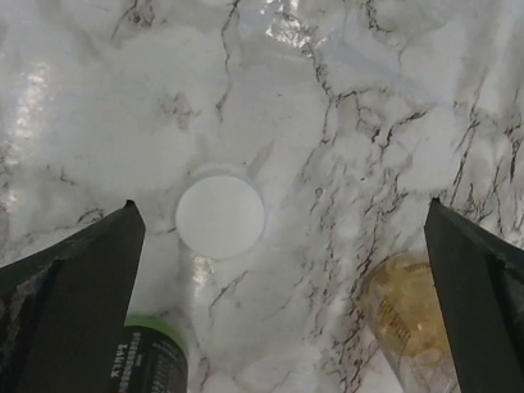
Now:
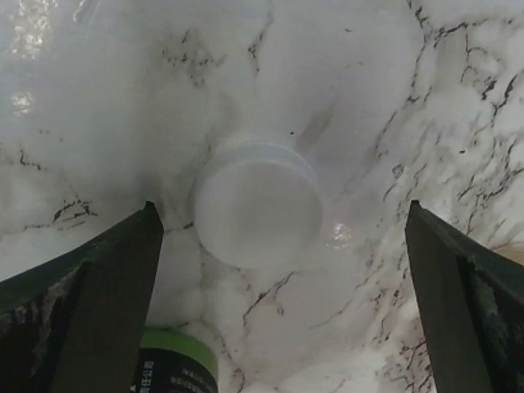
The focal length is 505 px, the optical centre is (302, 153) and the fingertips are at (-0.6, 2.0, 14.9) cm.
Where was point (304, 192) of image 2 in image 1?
[254, 205]
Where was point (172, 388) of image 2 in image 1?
[154, 349]
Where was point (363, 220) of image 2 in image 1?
[296, 230]
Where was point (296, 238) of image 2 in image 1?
[249, 241]
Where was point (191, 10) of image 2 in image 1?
[180, 81]
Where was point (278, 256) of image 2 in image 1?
[236, 256]
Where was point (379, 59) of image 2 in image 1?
[301, 114]
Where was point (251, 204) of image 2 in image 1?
[216, 208]
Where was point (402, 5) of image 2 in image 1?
[313, 80]
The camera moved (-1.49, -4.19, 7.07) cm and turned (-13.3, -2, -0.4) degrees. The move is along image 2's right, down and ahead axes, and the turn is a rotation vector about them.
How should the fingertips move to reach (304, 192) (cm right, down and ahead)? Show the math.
Same point in image 1: (254, 205)
Lens distortion: small
With the camera's turn undone = (254, 205) rotated by (13.3, 2, 0.4) degrees = (272, 87)
Parallax in y = 87 − 192 = -105 px
Pixels from centre = 87 − 153 = -66 px
Depth = (focal length × move down − pixels from centre × move ahead) ÷ parallax = (505 × (-4.19) − (-66) × 7.07) ÷ (-105) = (-2115.95 − (-466.62)) ÷ (-105) = -1649.33 ÷ (-105) = 15.7 cm
Right of the camera = (x − centre x) × depth ÷ focal length = (304 − 302) × 15.7 ÷ 505 = 0.1 cm
Down from the camera = (y − centre y) × depth ÷ focal length = (192 − 153) × 15.7 ÷ 505 = 1.2 cm
Offset = (right, down, depth) − fingertips = (0.1, 1.2, 15.7) − (-0.6, 2.0, 14.9) = (0.7, -0.8, 0.8) cm
Between the fingers? maybe
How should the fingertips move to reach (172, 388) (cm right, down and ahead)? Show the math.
Same point in image 1: (154, 349)
Lens distortion: small
With the camera's turn undone = (154, 349) rotated by (13.3, 2, 0.4) degrees = (180, 221)
Parallax in y = 221 − 388 = -167 px
Pixels from centre = 221 − 153 = 68 px
Depth = (focal length × move down − pixels from centre × move ahead) ÷ parallax = (505 × (-4.19) − 68 × 7.07) ÷ (-167) = (-2115.95 − 480.76) ÷ (-167) = -2596.71 ÷ (-167) = 15.5 cm
Right of the camera = (x − centre x) × depth ÷ focal length = (172 − 302) × 15.5 ÷ 505 = -4.0 cm
Down from the camera = (y − centre y) × depth ÷ focal length = (388 − 153) × 15.5 ÷ 505 = 7.2 cm
Offset = (right, down, depth) − fingertips = (-4.0, 7.2, 15.5) − (-0.6, 2.0, 14.9) = (-3.4, 5.2, 0.6) cm
Between the fingers? no
